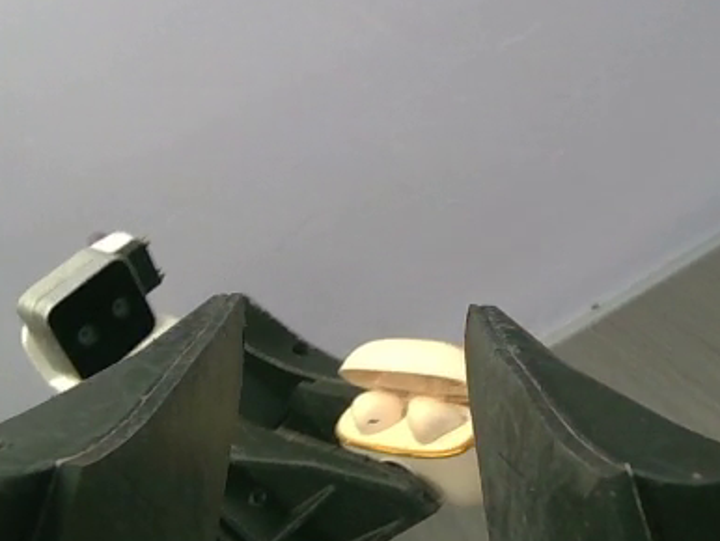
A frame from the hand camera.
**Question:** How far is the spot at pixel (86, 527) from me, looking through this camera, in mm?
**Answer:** 70 mm

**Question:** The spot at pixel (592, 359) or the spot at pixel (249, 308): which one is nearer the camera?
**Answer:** the spot at pixel (249, 308)

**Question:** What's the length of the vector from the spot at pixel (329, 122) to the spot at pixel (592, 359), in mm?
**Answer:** 346 mm

